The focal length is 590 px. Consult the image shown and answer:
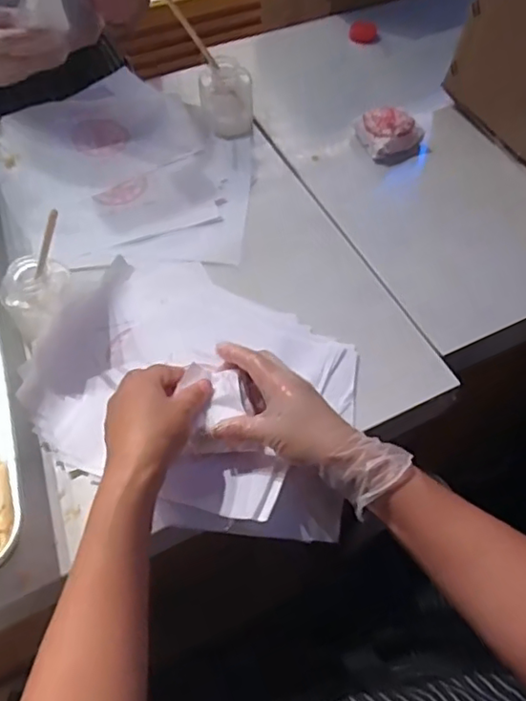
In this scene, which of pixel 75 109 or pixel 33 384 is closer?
pixel 33 384

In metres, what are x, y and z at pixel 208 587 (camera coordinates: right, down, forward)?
(-0.063, 0.275, 0.689)

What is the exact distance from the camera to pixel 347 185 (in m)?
0.714

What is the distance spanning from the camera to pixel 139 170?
70.5cm

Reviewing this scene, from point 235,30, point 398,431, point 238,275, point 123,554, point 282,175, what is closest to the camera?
point 123,554

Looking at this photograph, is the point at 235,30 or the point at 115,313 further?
the point at 235,30

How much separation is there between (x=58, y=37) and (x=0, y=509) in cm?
51.1

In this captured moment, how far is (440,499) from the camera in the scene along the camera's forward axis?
42.1cm

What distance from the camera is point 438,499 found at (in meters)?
0.422

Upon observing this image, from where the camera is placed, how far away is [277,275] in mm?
626

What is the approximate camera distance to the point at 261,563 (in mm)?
700

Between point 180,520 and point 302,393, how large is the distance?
0.461ft

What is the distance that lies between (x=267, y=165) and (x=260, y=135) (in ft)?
0.232

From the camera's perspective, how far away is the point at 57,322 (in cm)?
52.9

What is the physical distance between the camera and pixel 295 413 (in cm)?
45.9

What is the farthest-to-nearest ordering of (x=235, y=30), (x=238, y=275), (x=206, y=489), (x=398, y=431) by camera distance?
1. (x=235, y=30)
2. (x=238, y=275)
3. (x=398, y=431)
4. (x=206, y=489)

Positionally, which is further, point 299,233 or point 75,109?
point 75,109

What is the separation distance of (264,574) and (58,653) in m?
0.385

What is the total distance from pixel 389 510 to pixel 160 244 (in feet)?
1.217

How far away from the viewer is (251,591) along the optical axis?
2.246 ft

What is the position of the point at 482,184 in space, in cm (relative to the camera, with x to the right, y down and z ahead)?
(27.3, -20.6, 73.5)

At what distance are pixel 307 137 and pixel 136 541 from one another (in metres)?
0.706

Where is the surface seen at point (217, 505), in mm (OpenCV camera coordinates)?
(-37, 124, 477)
